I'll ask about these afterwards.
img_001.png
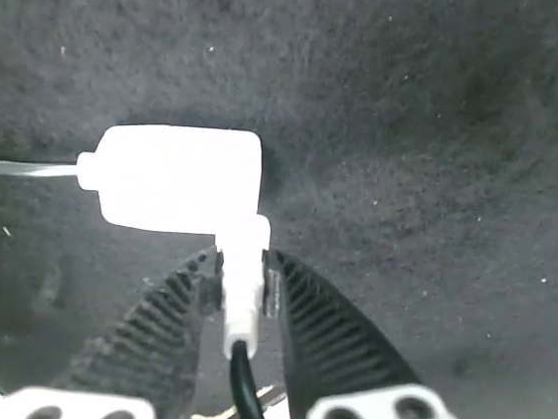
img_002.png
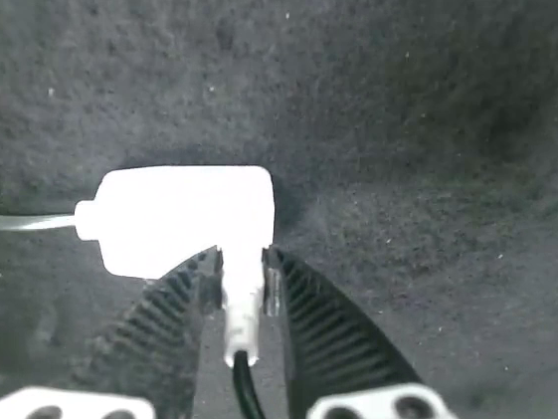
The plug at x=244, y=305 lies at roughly 11.9 centimetres from the camera.
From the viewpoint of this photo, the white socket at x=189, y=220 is 12.4 centimetres away.
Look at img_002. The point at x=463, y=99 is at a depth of 11.8 centimetres.
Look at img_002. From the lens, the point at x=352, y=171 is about 13.2 centimetres away.
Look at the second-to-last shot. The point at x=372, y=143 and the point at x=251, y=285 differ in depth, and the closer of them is the point at x=251, y=285.
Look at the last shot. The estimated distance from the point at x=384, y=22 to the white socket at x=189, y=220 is 7.1 centimetres.
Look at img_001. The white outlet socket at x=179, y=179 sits 13.5 centimetres from the camera.
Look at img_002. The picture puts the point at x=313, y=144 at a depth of 12.6 centimetres.
